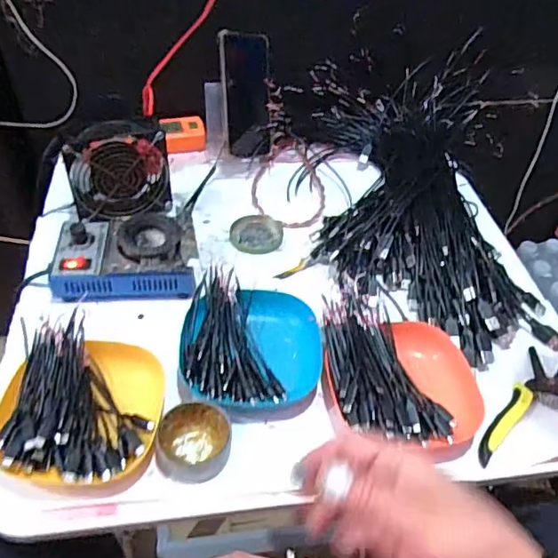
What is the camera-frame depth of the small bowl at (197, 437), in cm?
47.2
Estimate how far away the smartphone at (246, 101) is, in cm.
75.1
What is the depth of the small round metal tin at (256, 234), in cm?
68.7
